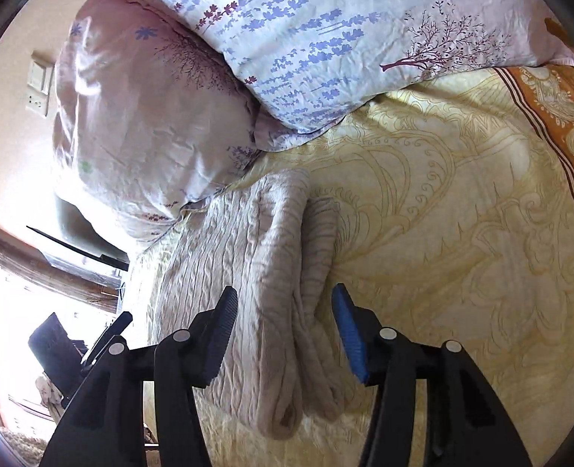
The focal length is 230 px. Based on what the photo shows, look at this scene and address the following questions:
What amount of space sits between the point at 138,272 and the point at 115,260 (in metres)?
0.485

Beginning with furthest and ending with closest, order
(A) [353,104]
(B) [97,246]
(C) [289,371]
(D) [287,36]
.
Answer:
(B) [97,246], (A) [353,104], (D) [287,36], (C) [289,371]

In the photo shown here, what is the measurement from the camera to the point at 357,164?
206 mm

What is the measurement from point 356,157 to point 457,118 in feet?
0.360

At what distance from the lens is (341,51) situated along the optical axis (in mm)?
148

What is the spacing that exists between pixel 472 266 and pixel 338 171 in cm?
15.1

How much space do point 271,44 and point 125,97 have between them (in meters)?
0.173

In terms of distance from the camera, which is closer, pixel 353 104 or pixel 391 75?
pixel 391 75

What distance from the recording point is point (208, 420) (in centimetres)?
20.2

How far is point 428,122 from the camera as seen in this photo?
0.542 ft

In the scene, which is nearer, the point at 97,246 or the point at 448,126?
the point at 448,126

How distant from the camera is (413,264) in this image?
5.80 inches

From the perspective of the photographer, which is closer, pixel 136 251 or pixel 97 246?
pixel 136 251

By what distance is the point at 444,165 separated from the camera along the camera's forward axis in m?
0.149

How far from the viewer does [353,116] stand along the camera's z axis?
0.224m

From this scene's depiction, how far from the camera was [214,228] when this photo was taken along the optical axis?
25.5 cm

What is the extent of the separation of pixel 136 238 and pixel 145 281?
0.122 metres

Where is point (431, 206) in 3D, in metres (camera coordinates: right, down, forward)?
(0.109, -0.020, 0.150)

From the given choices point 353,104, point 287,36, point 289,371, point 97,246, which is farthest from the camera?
point 97,246

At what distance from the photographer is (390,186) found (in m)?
0.178

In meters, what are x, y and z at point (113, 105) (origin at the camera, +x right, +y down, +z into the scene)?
(-0.204, -0.150, 0.184)

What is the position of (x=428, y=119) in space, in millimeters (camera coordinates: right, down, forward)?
(131, -106, 166)

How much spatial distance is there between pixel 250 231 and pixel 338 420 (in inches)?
6.80
